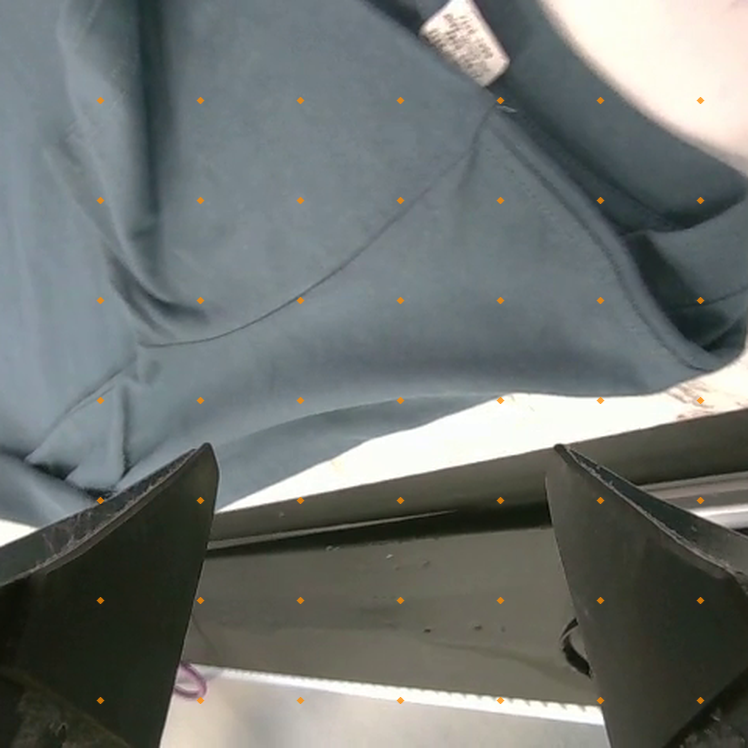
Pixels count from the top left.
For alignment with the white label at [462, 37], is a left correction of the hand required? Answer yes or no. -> No.
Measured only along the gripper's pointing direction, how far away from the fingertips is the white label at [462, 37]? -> 4.6 inches.
